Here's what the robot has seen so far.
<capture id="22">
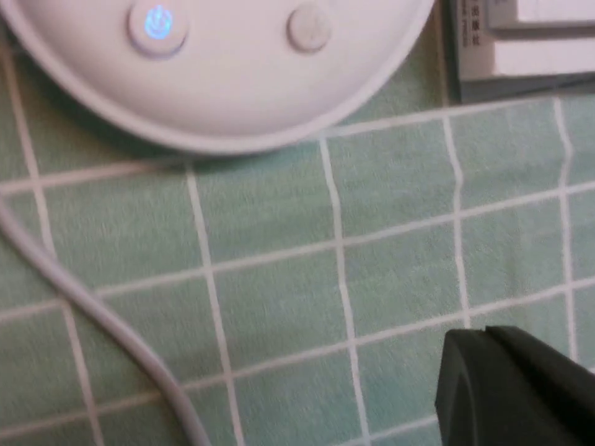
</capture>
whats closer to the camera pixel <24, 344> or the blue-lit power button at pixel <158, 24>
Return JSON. {"answer": "blue-lit power button at pixel <158, 24>"}
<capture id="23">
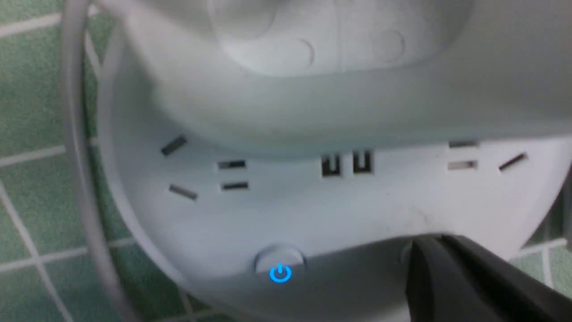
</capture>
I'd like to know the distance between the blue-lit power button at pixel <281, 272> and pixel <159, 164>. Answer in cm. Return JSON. {"answer_cm": 4.8}
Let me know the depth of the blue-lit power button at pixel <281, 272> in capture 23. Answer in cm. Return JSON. {"answer_cm": 12.1}
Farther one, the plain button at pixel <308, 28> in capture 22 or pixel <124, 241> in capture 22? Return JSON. {"answer": "pixel <124, 241> in capture 22"}
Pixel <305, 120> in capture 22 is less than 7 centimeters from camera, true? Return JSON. {"answer": false}
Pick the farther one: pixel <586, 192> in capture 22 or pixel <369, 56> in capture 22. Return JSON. {"answer": "pixel <586, 192> in capture 22"}
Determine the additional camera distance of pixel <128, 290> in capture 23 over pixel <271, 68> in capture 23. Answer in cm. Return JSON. {"answer_cm": 5.7}
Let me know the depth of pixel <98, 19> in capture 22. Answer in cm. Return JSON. {"answer_cm": 14.8}
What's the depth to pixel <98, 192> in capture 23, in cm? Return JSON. {"answer_cm": 14.2}
